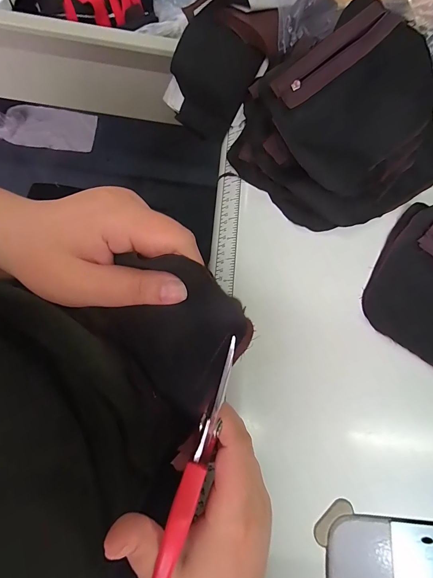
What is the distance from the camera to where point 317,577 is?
0.274 metres

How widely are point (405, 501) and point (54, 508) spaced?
0.958 feet

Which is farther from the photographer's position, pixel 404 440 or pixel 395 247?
pixel 395 247

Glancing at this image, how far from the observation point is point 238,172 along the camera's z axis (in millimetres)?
378

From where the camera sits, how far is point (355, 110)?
342 mm

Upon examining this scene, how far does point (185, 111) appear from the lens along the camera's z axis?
0.432 meters

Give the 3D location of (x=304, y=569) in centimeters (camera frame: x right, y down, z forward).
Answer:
(7.2, 23.0, 27.8)

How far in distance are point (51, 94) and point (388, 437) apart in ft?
2.197

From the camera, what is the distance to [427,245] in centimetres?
35.9

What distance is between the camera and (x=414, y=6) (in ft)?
1.466

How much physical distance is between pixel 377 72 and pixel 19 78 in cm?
52.1

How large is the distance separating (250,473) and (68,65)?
56.9 cm

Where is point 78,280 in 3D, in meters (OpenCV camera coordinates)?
(-0.069, -0.005, 0.153)

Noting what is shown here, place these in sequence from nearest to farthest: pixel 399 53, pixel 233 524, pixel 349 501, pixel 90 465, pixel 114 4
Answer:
pixel 233 524 < pixel 90 465 < pixel 349 501 < pixel 399 53 < pixel 114 4

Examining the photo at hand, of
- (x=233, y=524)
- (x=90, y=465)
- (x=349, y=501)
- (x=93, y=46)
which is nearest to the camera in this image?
(x=233, y=524)

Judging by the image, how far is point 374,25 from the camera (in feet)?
1.014

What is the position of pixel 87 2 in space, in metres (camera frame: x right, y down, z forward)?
(-0.199, -0.443, 0.448)

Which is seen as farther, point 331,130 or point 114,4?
point 114,4

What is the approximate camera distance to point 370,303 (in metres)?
0.347

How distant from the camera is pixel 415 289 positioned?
1.168ft

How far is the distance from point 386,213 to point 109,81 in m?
0.453

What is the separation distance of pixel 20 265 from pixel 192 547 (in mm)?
181

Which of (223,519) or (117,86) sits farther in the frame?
(117,86)
